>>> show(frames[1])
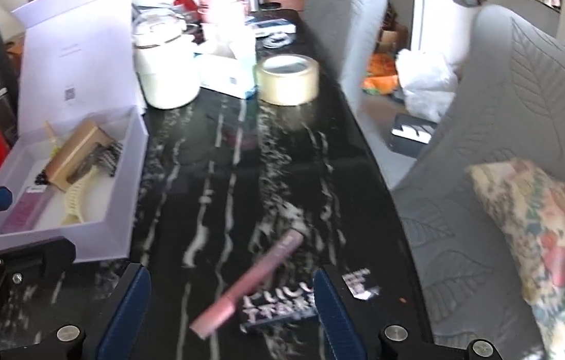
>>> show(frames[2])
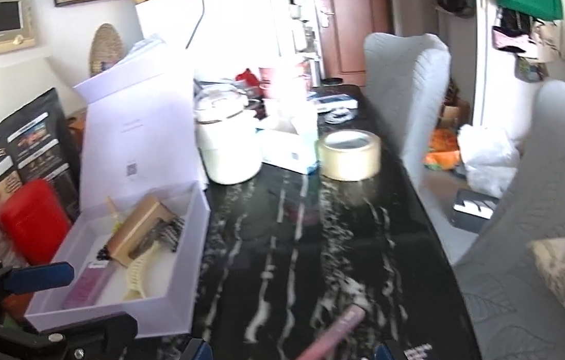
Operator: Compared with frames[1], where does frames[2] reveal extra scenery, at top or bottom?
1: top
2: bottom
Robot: 1
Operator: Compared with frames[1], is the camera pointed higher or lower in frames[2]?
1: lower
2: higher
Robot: 2
